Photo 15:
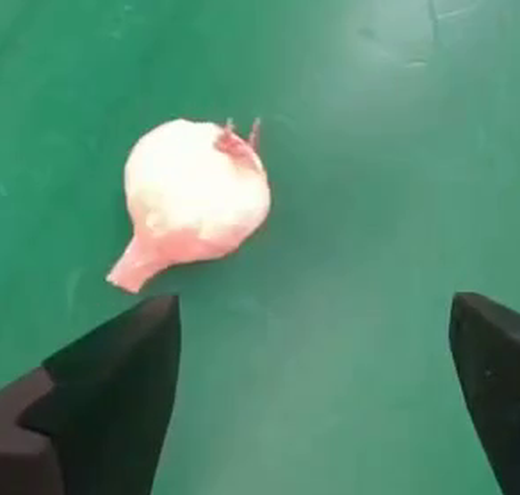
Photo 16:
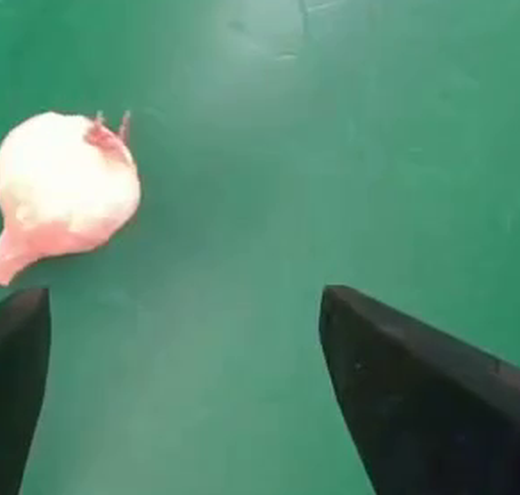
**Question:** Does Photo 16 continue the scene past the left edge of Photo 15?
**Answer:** no

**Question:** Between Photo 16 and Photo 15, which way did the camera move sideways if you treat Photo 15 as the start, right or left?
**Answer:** right

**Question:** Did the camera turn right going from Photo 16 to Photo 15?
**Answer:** no

